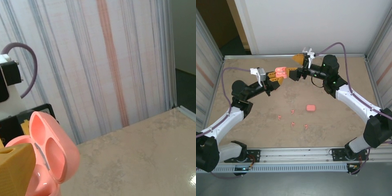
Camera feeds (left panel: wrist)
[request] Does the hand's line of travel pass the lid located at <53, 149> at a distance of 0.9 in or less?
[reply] no
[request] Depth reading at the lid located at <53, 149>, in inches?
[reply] 4.2
